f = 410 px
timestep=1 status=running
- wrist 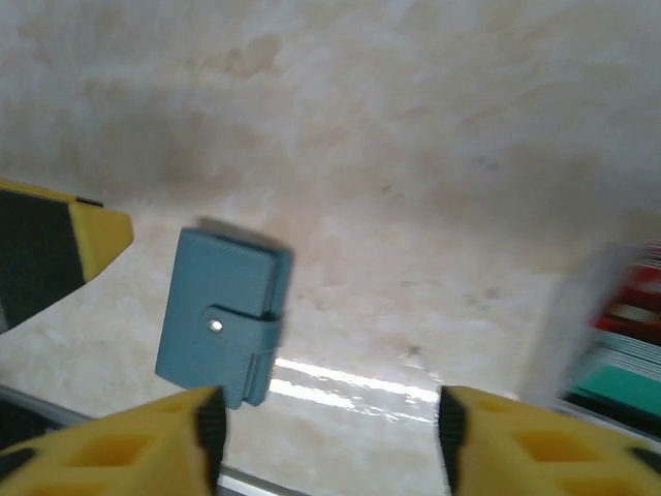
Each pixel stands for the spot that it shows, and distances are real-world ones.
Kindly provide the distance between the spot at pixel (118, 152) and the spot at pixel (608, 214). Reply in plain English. Approximately 13 in.
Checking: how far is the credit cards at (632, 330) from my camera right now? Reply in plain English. The depth is 6 in.
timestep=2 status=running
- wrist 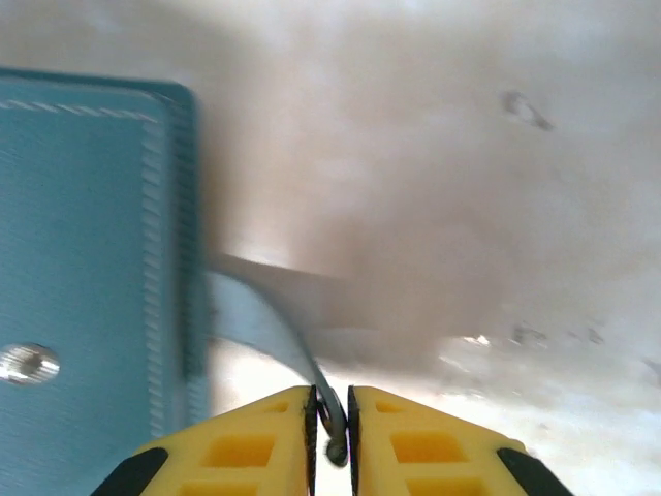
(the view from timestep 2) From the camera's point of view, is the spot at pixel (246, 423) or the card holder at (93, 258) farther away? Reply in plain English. The card holder at (93, 258) is more distant.
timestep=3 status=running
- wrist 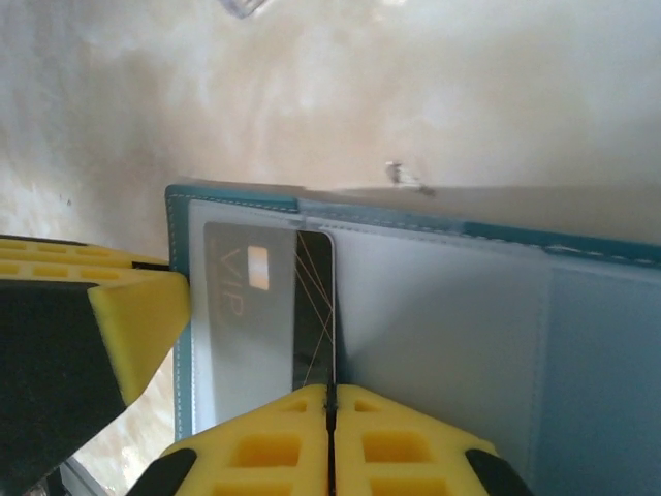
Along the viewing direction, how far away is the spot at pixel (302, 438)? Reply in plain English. Roughly 3 in from the viewpoint.
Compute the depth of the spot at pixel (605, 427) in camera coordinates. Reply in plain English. 3 in or so.
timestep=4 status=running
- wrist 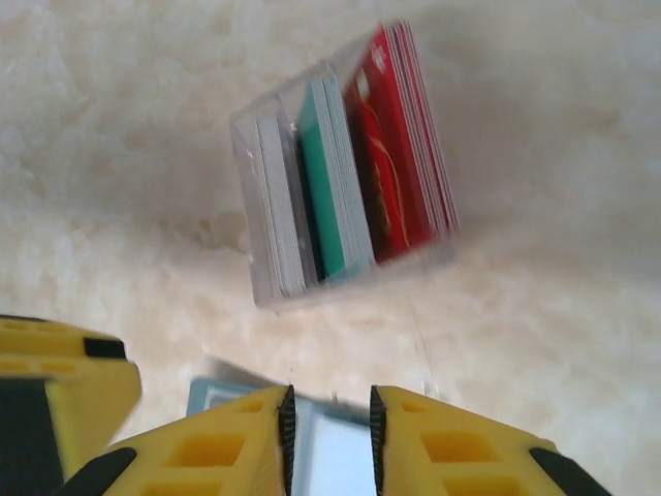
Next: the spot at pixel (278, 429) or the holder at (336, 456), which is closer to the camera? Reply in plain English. That's the spot at pixel (278, 429).
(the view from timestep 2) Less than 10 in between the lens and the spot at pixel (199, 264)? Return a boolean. true
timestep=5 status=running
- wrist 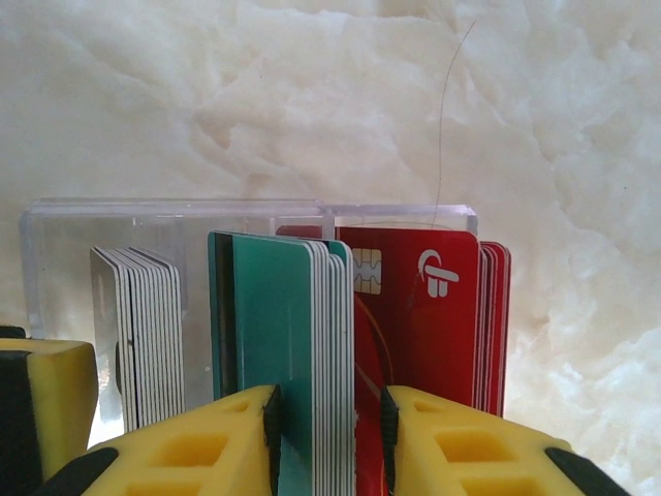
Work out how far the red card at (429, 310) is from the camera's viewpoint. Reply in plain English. 4 in, roughly.
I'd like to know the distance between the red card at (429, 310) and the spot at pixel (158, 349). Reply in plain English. About 2 in, straight-line.
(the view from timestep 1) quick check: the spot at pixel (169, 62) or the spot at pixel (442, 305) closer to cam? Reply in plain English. The spot at pixel (442, 305) is the nearer one.
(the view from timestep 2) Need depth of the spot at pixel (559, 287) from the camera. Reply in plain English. Maybe 4 in.
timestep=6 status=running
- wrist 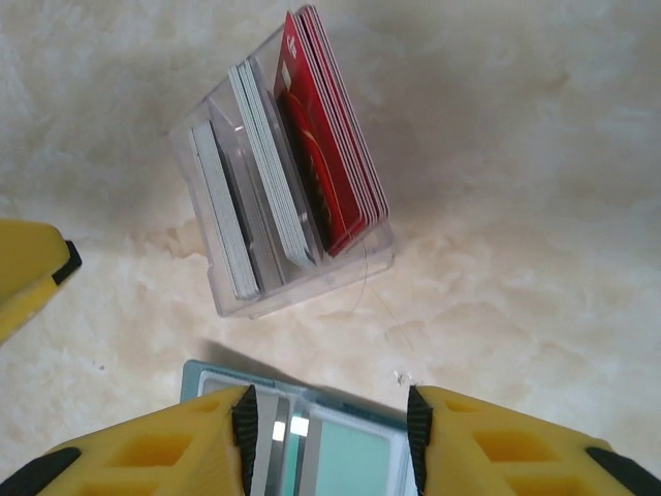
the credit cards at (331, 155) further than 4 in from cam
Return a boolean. true
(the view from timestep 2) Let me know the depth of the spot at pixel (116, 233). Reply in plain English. Approximately 4 in.
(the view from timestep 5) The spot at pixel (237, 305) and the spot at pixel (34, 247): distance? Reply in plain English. About 3 in, straight-line.
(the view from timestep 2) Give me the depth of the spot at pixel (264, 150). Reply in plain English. 4 in from the camera.
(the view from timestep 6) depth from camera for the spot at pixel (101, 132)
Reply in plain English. I'd estimate 12 in.
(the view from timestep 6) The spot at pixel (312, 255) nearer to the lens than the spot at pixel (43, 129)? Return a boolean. true
